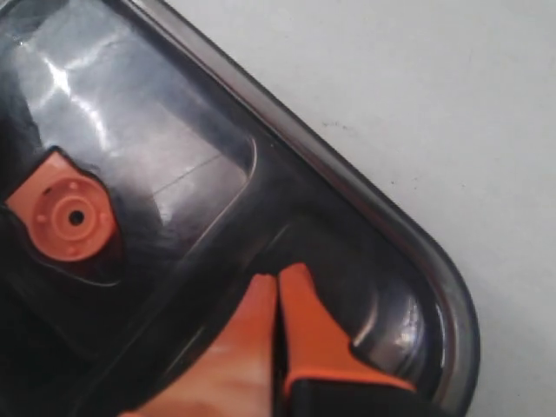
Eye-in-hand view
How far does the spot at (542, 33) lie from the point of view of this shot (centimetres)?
21.6 cm

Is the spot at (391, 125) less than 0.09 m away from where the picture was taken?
no

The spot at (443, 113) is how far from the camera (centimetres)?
21.1 cm

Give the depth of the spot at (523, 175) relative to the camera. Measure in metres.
0.202 m

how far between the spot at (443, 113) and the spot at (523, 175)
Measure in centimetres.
4.7 cm

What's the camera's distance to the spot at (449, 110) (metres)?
0.211 m

